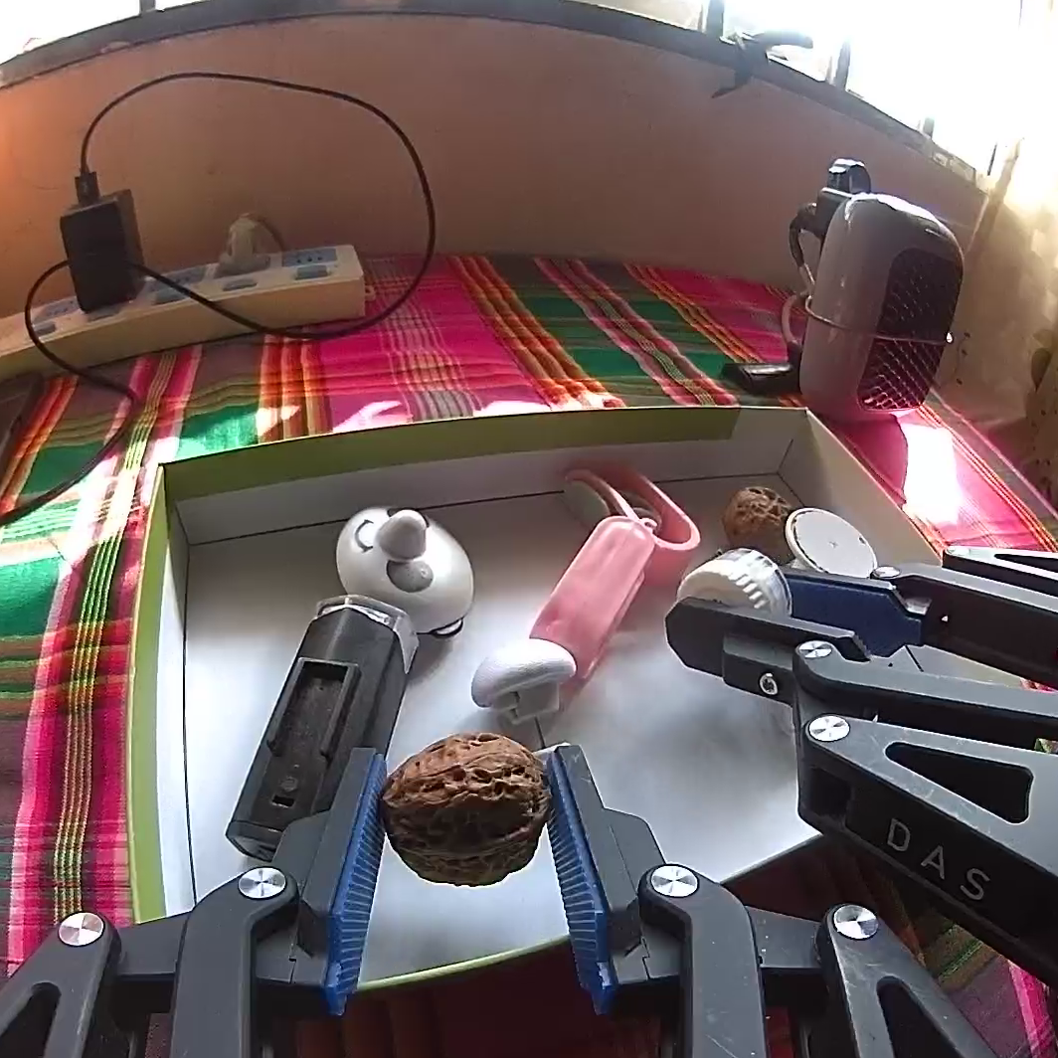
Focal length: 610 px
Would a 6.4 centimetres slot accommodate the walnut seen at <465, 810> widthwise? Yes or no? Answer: yes
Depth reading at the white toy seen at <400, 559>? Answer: approx. 16.1 centimetres
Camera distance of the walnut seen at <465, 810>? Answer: approx. 10.1 centimetres
